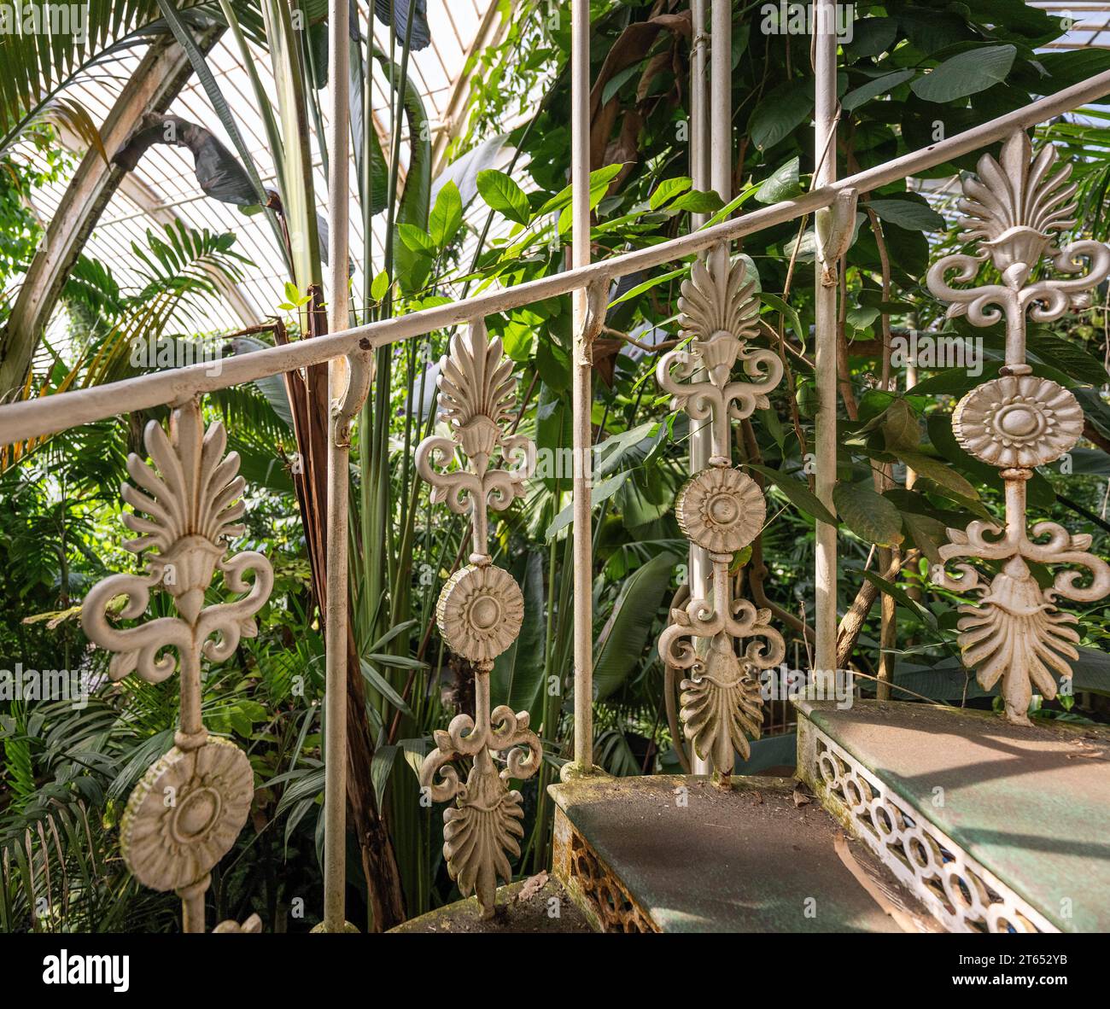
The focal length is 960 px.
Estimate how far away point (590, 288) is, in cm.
145.1
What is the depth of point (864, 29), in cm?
191.8
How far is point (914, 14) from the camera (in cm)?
189.8
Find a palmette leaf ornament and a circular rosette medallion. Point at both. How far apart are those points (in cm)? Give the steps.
Palmette leaf ornament: pixel (478, 617), depth ≈ 132.5 cm
Circular rosette medallion: pixel (187, 813), depth ≈ 106.4 cm
Offset in the image plane ≈ 35.5 cm
Depth offset = 132.5 − 106.4 = 26.1 cm
Straight-line distance = √(offset in the image plane² + depth offset²) = √(35.5² + 26.1²) = 44.1 cm
